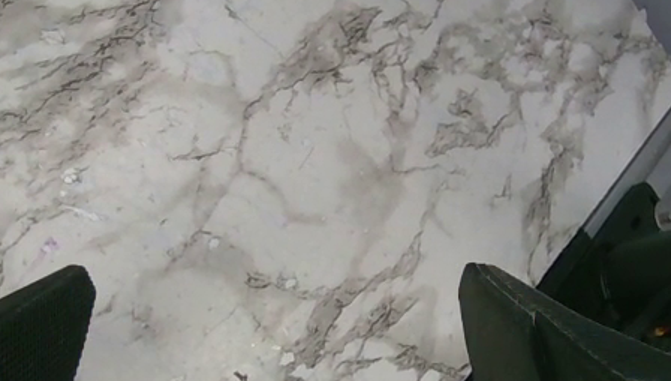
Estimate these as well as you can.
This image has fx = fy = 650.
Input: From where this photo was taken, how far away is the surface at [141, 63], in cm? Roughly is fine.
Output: 32cm, roughly.
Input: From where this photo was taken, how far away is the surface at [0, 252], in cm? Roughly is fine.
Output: 26cm, roughly.
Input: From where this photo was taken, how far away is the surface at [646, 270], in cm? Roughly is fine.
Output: 43cm, roughly.
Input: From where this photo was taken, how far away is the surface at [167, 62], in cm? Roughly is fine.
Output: 33cm, roughly.
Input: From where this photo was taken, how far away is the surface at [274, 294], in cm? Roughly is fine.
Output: 33cm, roughly.
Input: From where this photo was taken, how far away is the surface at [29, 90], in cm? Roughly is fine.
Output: 29cm, roughly.
